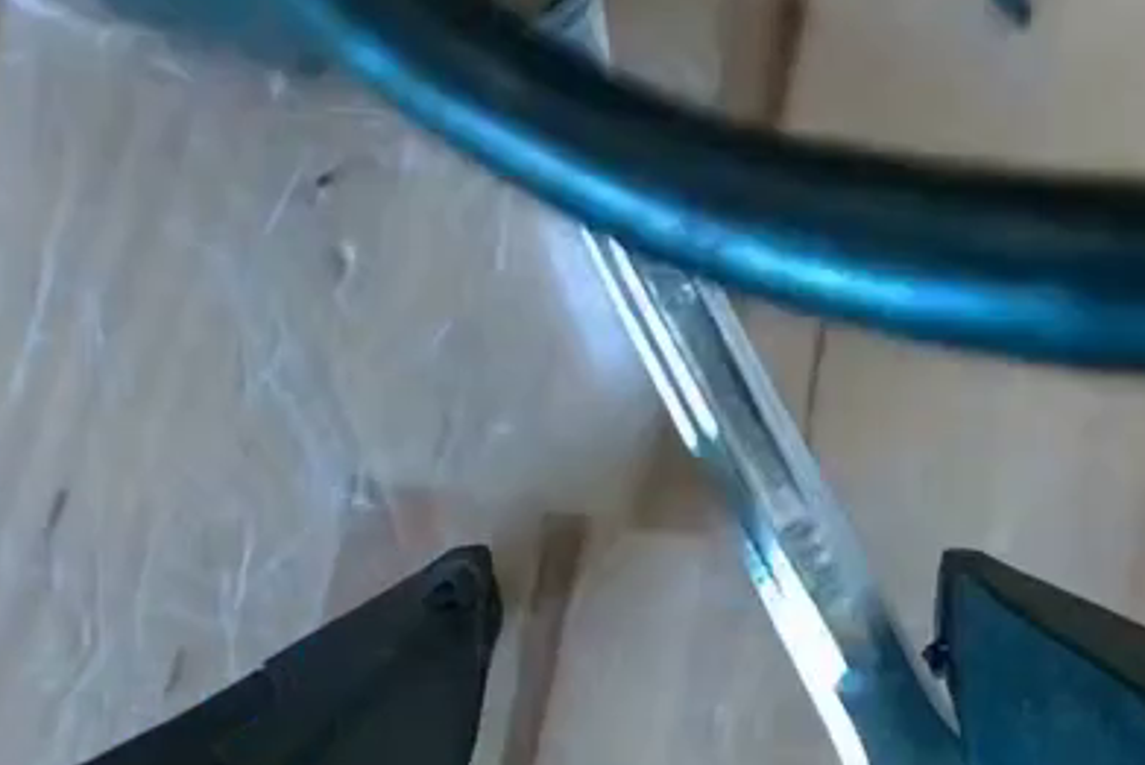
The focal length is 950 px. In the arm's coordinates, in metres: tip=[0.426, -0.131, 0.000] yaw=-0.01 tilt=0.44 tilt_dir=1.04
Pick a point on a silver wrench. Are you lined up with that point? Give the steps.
Silver wrench: at (765, 529)
Where the gripper would land: (709, 588)
Error right in the picture ≈ 0.005 m
Error up in the picture ≈ 0.007 m
Picture right, in the arm's axes = (cos(yaw), sin(yaw)) = (cos(-0.01), sin(-0.01)) = (1.000, -0.010)
Picture up, in the arm's axes = (-sin(yaw), cos(yaw)) = (0.010, 1.000)
Move = error right × picture right + error up × picture up = 0.005 × (1.000, -0.010) + 0.007 × (0.010, 1.000) = (0.005, 0.007) m
Goal = tip + move = (0.426, -0.131) + (0.005, 0.007) = (0.431, -0.124) m
Distance to move = √(0.005² + 0.007²) = 0.009 m
Lined up (within 0.02 m)? 0.009 < 0.02, so yes
